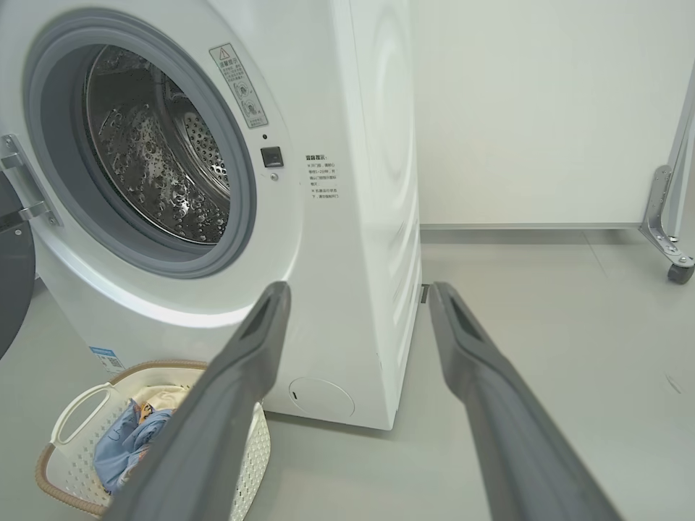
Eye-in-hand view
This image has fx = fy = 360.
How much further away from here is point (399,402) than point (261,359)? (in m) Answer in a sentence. Relative to the camera, point (399,402) is deeper than point (261,359) by 0.512m.
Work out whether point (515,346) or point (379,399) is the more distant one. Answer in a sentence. Ranking point (515,346) and point (379,399) by depth, the farther comes out as point (515,346).
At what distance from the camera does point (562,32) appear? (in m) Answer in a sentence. Measured from the camera, point (562,32) is 0.766m away.
